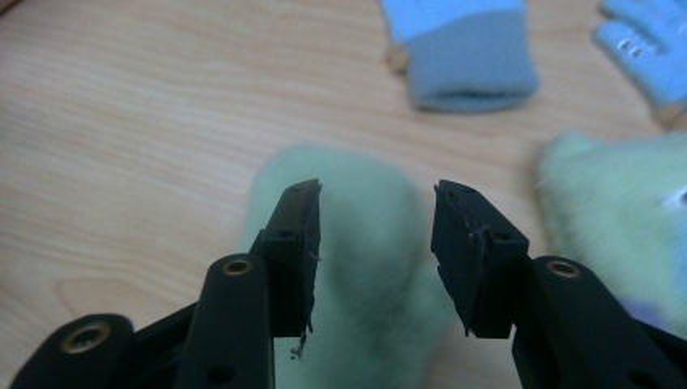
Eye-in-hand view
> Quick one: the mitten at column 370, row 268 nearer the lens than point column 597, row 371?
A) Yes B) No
B) No
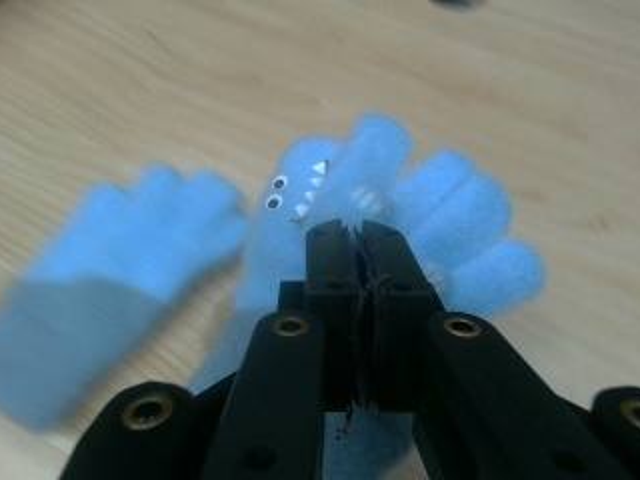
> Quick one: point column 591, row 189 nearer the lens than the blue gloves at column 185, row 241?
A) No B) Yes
A) No
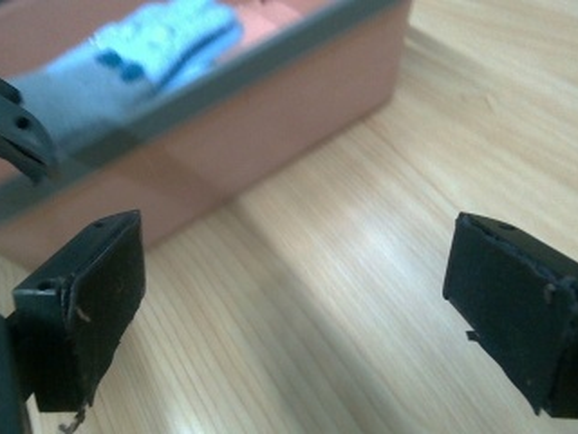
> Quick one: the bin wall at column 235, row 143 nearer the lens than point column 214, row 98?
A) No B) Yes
A) No
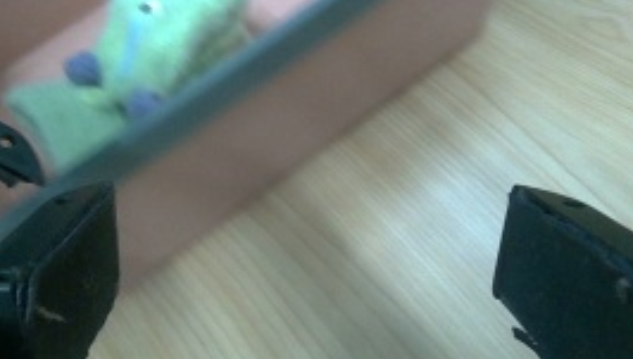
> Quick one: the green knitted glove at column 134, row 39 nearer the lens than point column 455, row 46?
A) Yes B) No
A) Yes
